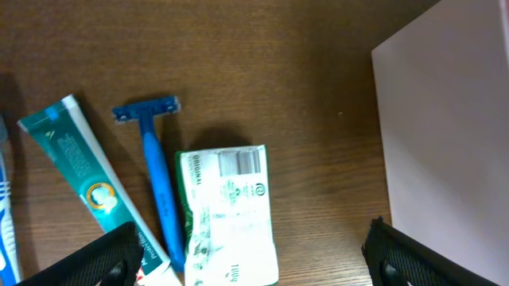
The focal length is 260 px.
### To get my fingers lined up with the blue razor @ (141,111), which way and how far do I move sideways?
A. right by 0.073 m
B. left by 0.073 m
B.

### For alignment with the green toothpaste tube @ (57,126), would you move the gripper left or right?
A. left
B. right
A.

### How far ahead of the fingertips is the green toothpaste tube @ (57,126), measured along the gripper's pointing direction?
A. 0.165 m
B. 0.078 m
B.

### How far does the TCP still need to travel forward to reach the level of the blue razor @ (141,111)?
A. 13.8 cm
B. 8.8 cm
B.

